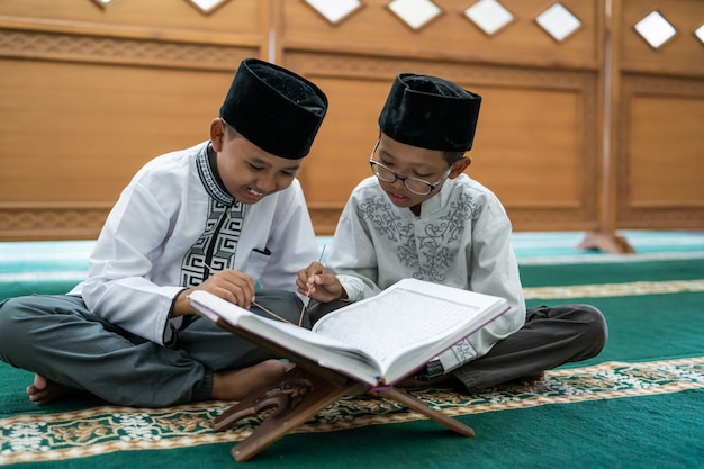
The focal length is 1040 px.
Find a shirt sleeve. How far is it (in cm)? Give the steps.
Pixel: (489, 282)
Edges: (478, 357), (501, 208)
Size in the image = sqrt((501 - 478)^2 + (357 - 208)^2) = 151 px
True size: about 29.4 cm
Distance = focal length * true size / size in the image = 1040 * 29.4 / 151 = 202.5 cm
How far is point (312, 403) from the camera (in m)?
1.65
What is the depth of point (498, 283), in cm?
201.4
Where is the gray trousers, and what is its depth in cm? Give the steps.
Pixel: (526, 344)
Edges: (313, 322), (605, 340)
Size in the image = sqrt((605 - 313)^2 + (340 - 322)^2) = 293 px
True size: about 56.5 cm
Distance = focal length * true size / size in the image = 1040 * 56.5 / 293 = 200.5 cm
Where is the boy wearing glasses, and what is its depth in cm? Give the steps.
Pixel: (443, 242)
Edges: (380, 116), (526, 379)
Size in the image = sqrt((526 - 380)^2 + (379 - 116)^2) = 301 px
True size: about 58.9 cm
Distance = focal length * true size / size in the image = 1040 * 58.9 / 301 = 203.5 cm
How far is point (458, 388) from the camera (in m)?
2.01
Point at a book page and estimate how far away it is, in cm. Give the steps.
Pixel: (395, 322)
Edges: (315, 331), (476, 309)
Size in the image = sqrt((476 - 315)^2 + (331 - 309)^2) = 162 px
True size: about 27.1 cm
Distance = focal length * true size / size in the image = 1040 * 27.1 / 162 = 174.0 cm
